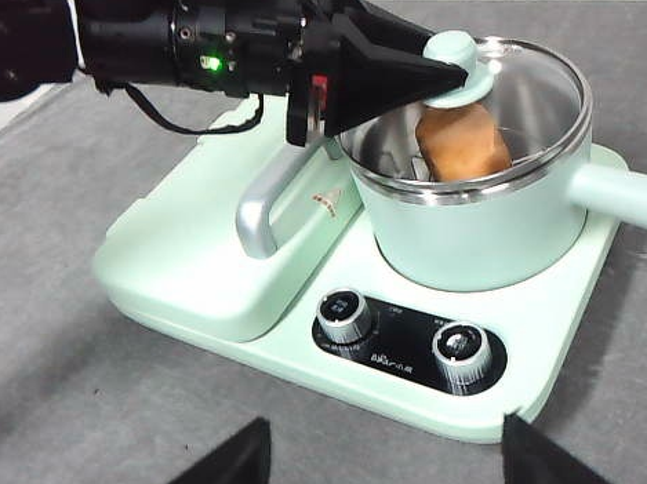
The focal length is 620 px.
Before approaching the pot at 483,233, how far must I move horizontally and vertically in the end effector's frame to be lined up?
Right: 59 mm / down: 31 mm.

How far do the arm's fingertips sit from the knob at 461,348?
241 mm.

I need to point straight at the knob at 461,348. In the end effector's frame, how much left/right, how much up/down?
Right: 45 mm / down: 91 mm.

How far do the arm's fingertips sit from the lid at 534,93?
340 mm.

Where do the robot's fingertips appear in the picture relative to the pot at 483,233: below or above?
Below.

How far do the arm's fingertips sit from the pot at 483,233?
257 mm.

